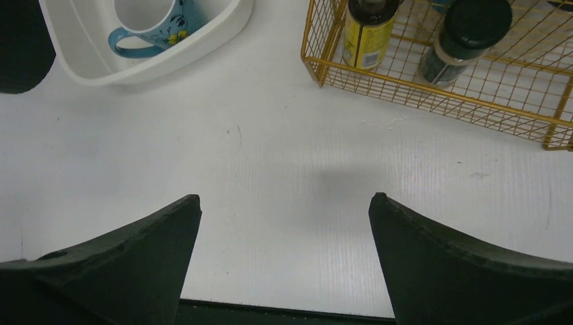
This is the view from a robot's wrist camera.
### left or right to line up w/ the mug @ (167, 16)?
left

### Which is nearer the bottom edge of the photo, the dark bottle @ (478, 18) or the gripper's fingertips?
The gripper's fingertips

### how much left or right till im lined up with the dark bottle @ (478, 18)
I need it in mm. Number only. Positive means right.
132

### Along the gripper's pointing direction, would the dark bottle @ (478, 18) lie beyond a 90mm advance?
Yes

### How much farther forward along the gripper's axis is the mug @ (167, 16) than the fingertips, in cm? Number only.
22.5

